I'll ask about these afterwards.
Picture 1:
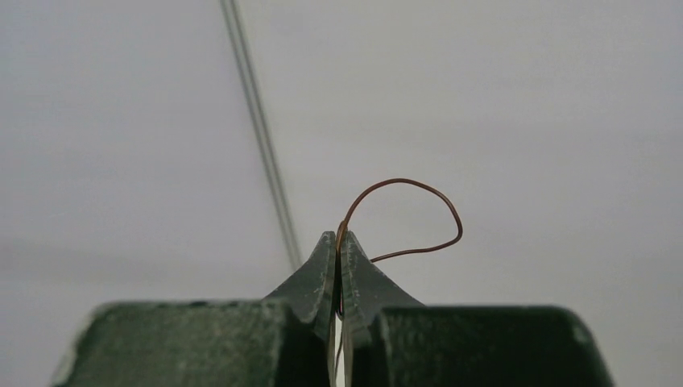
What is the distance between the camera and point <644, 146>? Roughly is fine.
~393 millimeters
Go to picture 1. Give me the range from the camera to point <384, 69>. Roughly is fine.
~577 millimeters
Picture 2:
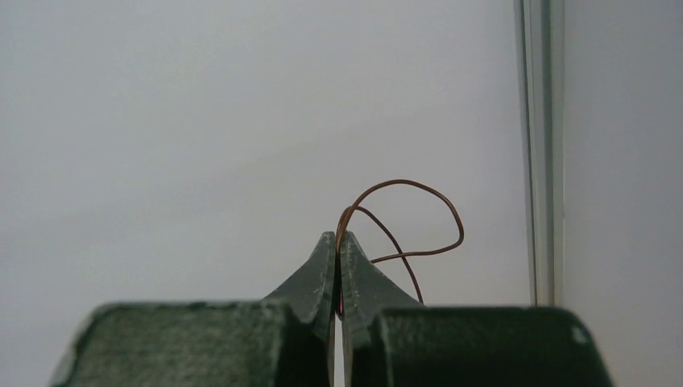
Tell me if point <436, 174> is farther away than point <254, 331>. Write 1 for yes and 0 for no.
1
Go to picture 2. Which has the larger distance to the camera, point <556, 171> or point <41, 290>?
point <41, 290>
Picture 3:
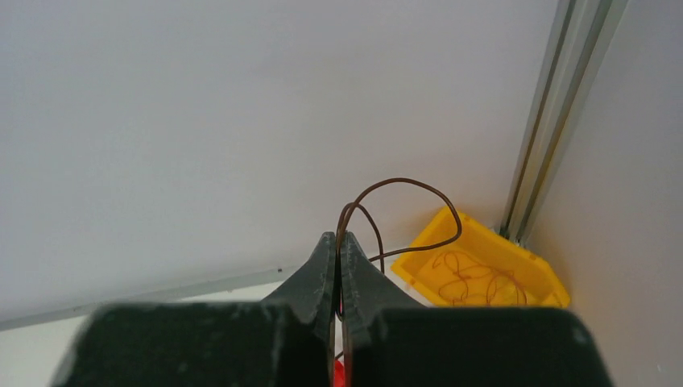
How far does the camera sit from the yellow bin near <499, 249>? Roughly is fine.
~440 millimeters
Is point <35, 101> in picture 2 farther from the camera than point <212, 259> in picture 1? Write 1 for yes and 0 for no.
0
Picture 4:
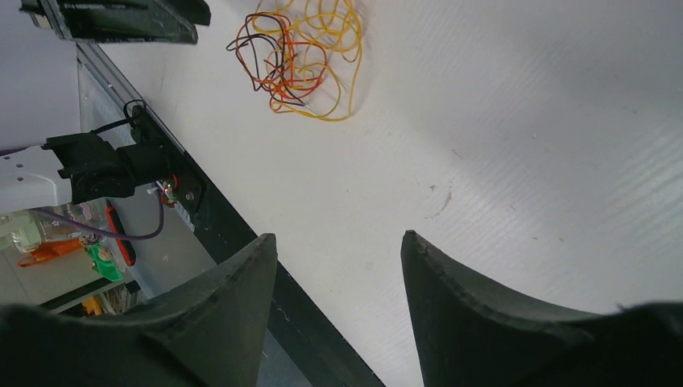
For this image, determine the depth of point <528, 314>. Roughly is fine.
~63 millimeters
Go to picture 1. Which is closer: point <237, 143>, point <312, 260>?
point <312, 260>
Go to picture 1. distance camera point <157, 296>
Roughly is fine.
~753 millimeters
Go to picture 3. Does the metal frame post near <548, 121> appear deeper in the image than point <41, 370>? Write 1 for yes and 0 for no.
0
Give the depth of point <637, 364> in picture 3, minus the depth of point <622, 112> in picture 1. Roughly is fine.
-86 millimeters
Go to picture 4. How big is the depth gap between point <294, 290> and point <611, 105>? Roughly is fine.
~256 millimeters
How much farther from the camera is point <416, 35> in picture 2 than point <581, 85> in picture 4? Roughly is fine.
130 millimeters
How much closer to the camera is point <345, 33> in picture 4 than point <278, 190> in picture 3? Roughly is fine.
107 millimeters
